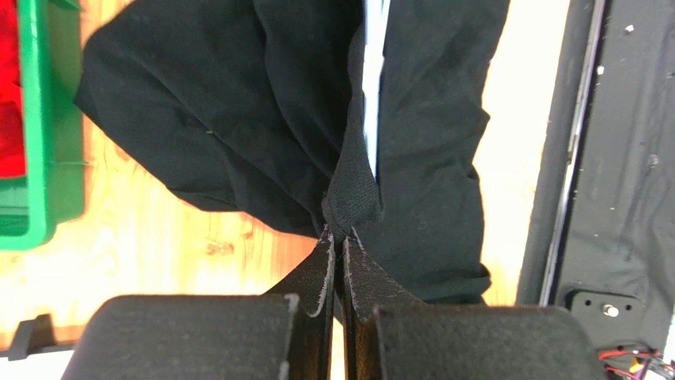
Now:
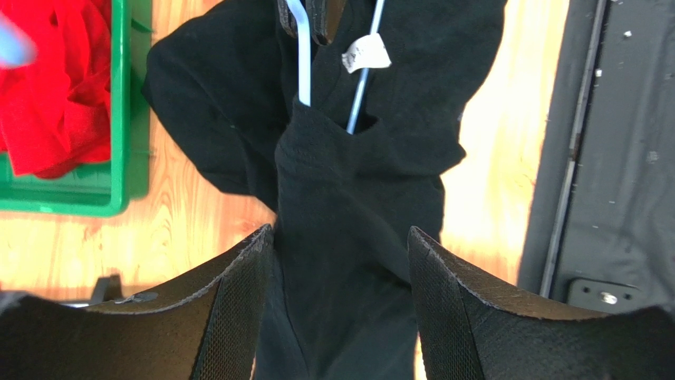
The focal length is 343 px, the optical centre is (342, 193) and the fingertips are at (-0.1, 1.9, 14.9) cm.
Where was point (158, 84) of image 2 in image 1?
[102, 88]
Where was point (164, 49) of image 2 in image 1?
[105, 39]
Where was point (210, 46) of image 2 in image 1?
[169, 32]
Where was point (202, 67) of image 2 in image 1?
[162, 59]
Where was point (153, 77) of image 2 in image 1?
[94, 78]
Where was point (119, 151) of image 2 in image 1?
[39, 164]
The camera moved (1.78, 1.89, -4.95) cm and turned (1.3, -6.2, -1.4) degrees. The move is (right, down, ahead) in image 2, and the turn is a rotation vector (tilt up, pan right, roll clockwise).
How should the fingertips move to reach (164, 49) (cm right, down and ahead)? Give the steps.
Same point in image 1: (105, 39)
Lens distortion: small
With the camera's turn undone = (105, 39) rotated by (-1.3, 6.2, 1.4) degrees = (161, 53)
Shift in y = 53 − 49 = 4 px, too small to triangulate
Estimated depth ≈ 27.8 cm
Right of the camera ≈ -14.6 cm
Down from the camera ≈ -11.8 cm
From the fingertips = (right, down, depth) − fingertips = (-14.6, -11.8, 27.8) − (-0.1, 1.9, 14.9) = (-14.5, -13.7, 12.9) cm
Would closing now pinch that exact spot? no
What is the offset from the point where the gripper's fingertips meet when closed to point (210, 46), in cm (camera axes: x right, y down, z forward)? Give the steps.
Same point in image 1: (169, 32)
Lens distortion: small
With the camera's turn undone = (169, 32) rotated by (-1.3, 6.2, 1.4) degrees = (218, 45)
Shift in x = 218 − 210 = 8 px, too small to triangulate
Estimated depth ≈ 28.2 cm
Right of the camera = (x − centre x) × depth / focal length = (210 − 342) × 28.2 / 343 = -10.9 cm
Down from the camera = (y − centre y) × depth / focal length = (46 − 193) × 28.2 / 343 = -12.1 cm
From the fingertips = (right, down, depth) − fingertips = (-10.9, -12.1, 28.2) − (-0.1, 1.9, 14.9) = (-10.8, -14.0, 13.3) cm
Would closing now pinch that exact spot? no
